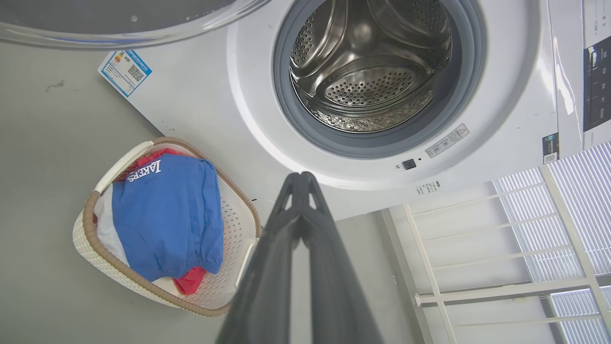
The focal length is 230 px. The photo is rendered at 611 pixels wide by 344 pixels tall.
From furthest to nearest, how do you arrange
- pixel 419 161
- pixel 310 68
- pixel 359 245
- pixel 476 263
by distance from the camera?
pixel 476 263
pixel 359 245
pixel 310 68
pixel 419 161

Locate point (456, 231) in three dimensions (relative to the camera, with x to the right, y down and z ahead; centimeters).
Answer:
(113.7, 49.8, 171.1)

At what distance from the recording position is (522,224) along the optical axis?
4.864 feet

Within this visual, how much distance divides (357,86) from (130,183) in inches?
27.23

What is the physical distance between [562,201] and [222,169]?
1.964 metres

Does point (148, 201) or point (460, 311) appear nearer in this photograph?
point (148, 201)

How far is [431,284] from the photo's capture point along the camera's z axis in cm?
175.9

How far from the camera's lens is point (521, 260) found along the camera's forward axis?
147.8 cm

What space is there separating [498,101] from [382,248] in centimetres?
143.7

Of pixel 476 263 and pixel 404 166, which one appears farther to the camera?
pixel 476 263

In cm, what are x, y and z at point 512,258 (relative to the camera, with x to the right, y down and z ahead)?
(137.5, 61.5, 147.7)

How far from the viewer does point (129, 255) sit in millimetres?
375

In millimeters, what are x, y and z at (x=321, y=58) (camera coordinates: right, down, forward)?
(59, -341, 746)

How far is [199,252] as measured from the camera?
0.463m

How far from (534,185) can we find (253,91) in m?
1.857

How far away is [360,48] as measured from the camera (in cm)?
71.1

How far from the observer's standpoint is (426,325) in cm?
177.8

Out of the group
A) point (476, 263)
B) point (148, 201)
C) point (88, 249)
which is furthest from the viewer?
point (476, 263)

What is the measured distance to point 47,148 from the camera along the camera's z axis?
382 mm

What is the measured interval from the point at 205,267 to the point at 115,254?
0.162 meters

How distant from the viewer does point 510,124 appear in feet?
1.278

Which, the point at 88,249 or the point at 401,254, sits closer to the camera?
the point at 88,249

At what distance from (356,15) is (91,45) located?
65.7 cm
